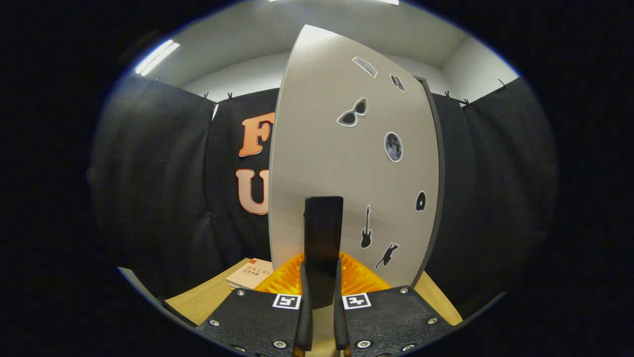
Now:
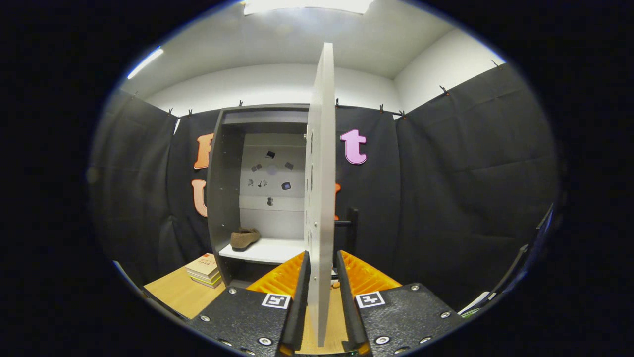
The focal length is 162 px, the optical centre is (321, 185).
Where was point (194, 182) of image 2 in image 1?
[239, 173]
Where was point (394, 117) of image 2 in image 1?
[460, 105]
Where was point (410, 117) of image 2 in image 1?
[477, 106]
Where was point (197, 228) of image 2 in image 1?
[241, 227]
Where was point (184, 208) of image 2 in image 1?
[226, 203]
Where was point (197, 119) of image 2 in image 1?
[239, 103]
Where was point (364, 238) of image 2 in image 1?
[439, 238]
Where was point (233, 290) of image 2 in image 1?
on the gripper
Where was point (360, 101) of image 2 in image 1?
hidden
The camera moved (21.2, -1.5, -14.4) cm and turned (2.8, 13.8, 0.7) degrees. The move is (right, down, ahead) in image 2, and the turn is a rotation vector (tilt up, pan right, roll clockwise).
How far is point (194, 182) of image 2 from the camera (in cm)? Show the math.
Match in image 1: (239, 173)
Lens distortion: too large to triangulate
Estimated depth ≈ 88.0 cm
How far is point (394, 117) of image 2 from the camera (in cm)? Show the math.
Match in image 1: (460, 105)
Lens distortion: too large to triangulate
Estimated depth ≈ 102.7 cm
